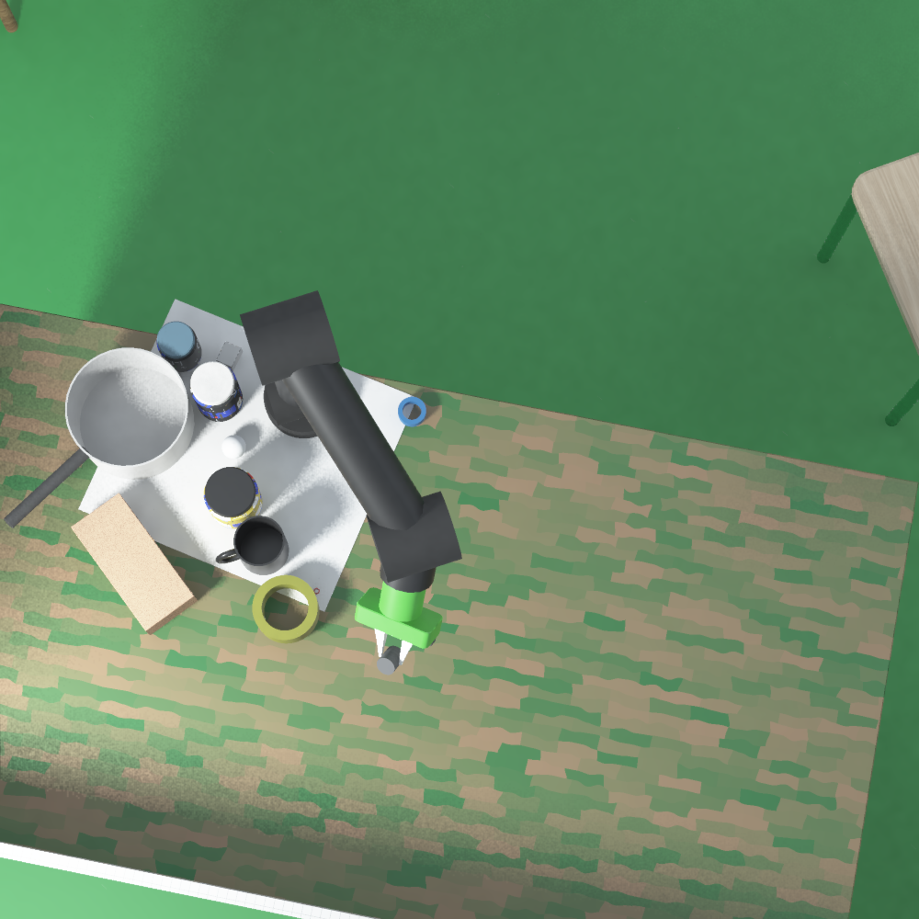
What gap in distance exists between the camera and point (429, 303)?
4734mm

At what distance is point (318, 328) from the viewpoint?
2.965m

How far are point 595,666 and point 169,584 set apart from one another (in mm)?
709

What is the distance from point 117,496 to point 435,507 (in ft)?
2.457

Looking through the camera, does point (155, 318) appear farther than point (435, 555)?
Yes

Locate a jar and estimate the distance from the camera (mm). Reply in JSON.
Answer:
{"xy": [216, 391], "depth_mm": 3612}

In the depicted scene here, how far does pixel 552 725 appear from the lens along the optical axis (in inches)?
143.05

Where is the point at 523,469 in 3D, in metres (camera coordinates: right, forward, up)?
(0.107, 3.720, -0.016)

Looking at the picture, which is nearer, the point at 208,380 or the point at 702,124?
the point at 208,380

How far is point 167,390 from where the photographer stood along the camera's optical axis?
12.266 feet

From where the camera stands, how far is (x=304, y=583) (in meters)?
3.629

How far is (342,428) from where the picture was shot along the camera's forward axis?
9.944 feet

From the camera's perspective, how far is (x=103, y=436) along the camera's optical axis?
3.722 meters

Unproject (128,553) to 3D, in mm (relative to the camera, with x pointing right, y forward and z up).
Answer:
(-539, 3628, -153)

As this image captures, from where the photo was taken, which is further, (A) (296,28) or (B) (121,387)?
(A) (296,28)

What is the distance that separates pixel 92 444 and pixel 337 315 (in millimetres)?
1105

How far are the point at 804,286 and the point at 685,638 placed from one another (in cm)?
132.0

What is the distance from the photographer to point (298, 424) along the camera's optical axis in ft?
12.126
